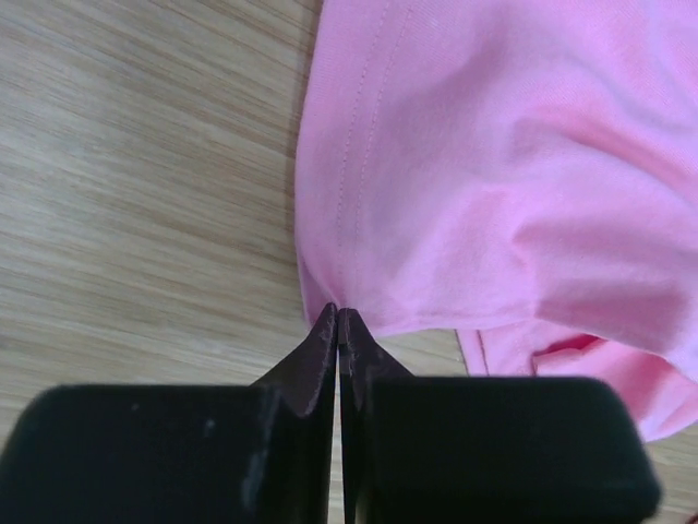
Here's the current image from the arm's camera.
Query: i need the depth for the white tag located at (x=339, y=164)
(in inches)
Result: Not visible.
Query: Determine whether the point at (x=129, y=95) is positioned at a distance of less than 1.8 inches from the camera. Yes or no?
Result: No.
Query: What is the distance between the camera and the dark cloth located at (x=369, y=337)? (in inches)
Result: Not in this picture.
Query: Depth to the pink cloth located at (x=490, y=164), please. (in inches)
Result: 5.5
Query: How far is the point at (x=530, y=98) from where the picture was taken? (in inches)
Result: 5.3
